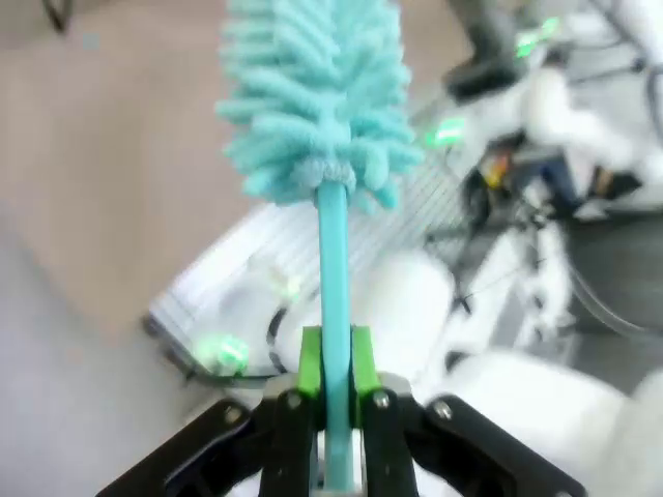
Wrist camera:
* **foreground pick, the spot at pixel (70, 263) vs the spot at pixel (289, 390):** the spot at pixel (289, 390)
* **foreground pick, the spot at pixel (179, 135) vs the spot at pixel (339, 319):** the spot at pixel (339, 319)
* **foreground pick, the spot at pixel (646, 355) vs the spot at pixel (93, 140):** the spot at pixel (93, 140)
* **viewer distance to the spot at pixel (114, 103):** 418 mm
